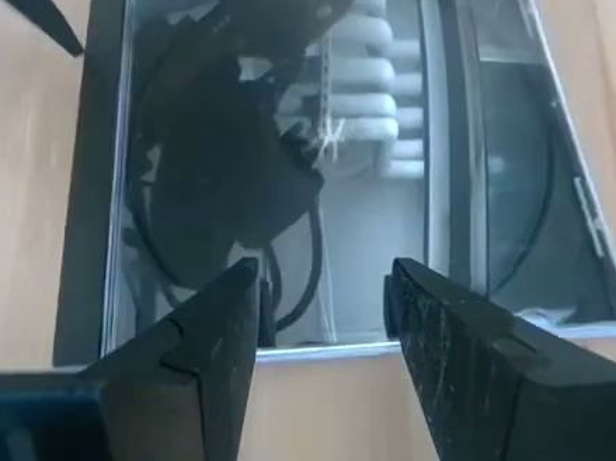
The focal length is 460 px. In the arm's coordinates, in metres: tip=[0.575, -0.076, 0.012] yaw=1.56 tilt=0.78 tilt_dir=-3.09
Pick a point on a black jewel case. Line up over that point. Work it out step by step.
Black jewel case: pixel (219, 167)
Spot straight below the gripper: (332, 297)
Gap right in the image ≈ -0.031 m
Gap up in the image ≈ 0.038 m
Image right, in the arm's axes = (cos(yaw), sin(yaw)) = (cos(1.56), sin(1.56)) = (0.011, 1.000)
Image up, in the arm's axes = (-sin(yaw), cos(yaw)) = (-1.000, 0.011)
Move = gap right × image right + gap up × image up = -0.031 × (0.011, 1.000) + 0.038 × (-1.000, 0.011) = (-0.038, -0.031) m
Target = tip + move = (0.575, -0.076) + (-0.038, -0.031) = (0.537, -0.107) m
Distance to move = √((-0.038)² + (-0.031)²) = 0.049 m
Lined up before the move (within 0.02 m)? 0.049 ≥ 0.02, so no
